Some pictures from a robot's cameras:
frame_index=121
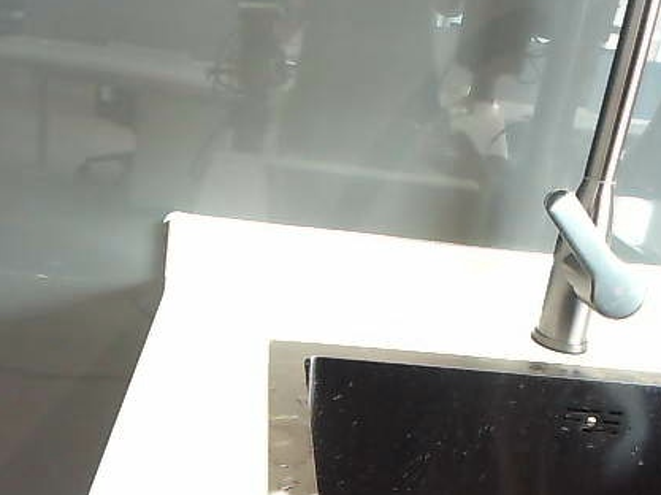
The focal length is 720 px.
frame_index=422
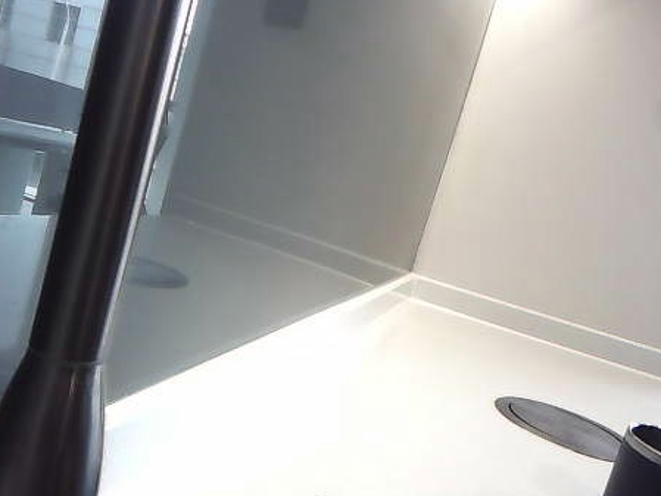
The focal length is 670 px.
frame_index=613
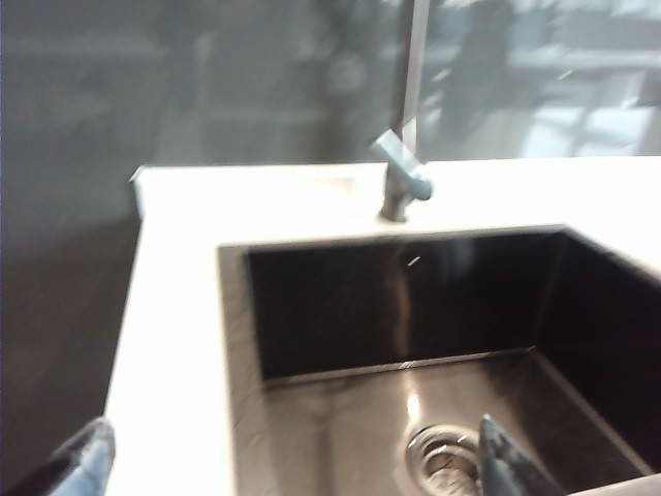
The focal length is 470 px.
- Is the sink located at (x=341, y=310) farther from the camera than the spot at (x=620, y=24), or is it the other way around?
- The spot at (x=620, y=24)
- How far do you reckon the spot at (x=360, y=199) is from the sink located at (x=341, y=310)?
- 0.180 m
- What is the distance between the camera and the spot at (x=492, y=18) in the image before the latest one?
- 1.343 m
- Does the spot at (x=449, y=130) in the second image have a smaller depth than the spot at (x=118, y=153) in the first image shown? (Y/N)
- N
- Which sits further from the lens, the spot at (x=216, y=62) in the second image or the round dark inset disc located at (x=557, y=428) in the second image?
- The round dark inset disc located at (x=557, y=428) in the second image
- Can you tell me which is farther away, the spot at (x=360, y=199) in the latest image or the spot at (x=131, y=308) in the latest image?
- The spot at (x=360, y=199) in the latest image
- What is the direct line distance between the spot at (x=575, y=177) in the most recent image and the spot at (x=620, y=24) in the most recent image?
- 0.236 m
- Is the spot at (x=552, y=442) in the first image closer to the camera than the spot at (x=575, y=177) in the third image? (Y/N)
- Y
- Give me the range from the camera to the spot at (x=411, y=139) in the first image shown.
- 0.615 m
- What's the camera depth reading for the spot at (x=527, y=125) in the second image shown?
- 1.335 m
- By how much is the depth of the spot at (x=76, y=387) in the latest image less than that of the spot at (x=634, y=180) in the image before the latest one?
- 0.578 m
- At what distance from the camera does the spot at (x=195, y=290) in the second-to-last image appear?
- 0.498 m
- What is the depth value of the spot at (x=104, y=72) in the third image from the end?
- 0.568 m
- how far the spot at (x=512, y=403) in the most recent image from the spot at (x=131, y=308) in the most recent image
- 0.483 m
